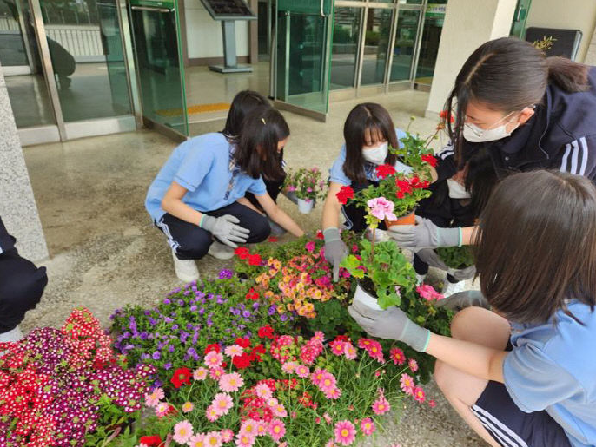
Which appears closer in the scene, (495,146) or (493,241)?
(493,241)

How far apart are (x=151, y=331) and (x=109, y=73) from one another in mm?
3793

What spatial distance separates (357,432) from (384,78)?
6.71m

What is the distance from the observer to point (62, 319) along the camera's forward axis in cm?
201

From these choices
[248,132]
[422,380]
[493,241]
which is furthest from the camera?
[248,132]

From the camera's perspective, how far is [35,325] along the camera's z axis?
1.96 metres

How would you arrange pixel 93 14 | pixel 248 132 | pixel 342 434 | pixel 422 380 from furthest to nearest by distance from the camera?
1. pixel 93 14
2. pixel 248 132
3. pixel 422 380
4. pixel 342 434

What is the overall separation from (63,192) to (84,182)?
0.22m

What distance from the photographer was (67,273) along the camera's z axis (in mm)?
2337

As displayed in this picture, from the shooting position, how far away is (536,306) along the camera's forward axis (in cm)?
100

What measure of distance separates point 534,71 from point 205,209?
162cm

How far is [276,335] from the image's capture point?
175cm

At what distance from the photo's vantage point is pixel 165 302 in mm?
1834

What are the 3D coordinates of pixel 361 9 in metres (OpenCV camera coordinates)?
(0.92, -3.09, 6.39)

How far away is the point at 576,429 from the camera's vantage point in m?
1.09

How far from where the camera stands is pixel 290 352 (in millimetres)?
1562

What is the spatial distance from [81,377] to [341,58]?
20.3 feet

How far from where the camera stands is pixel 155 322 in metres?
1.74

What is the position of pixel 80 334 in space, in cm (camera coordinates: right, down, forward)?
(-68, 35, 139)

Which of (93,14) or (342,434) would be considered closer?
(342,434)

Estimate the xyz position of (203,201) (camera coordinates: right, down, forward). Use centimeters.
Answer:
(-49, -11, 229)

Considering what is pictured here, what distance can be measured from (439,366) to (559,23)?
7074 millimetres

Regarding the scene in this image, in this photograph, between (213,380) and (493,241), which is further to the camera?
(213,380)
